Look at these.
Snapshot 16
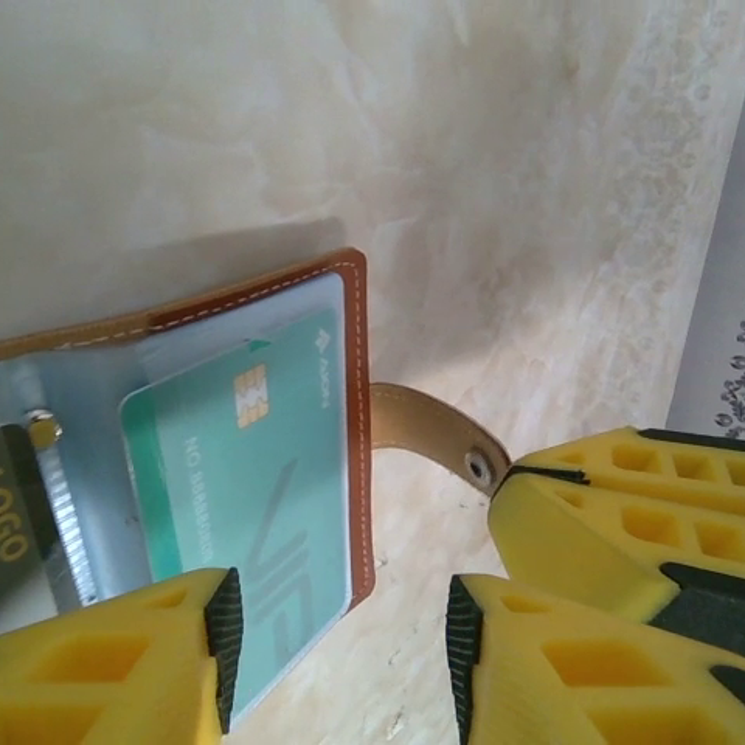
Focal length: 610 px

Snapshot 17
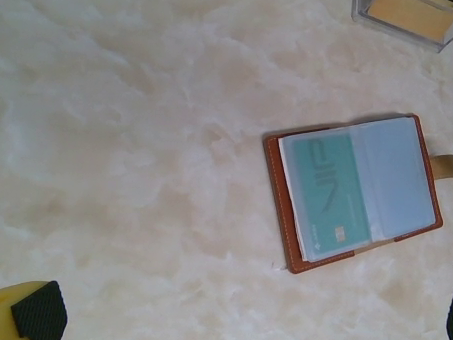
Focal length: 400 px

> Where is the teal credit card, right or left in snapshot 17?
right
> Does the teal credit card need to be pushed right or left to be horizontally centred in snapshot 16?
right
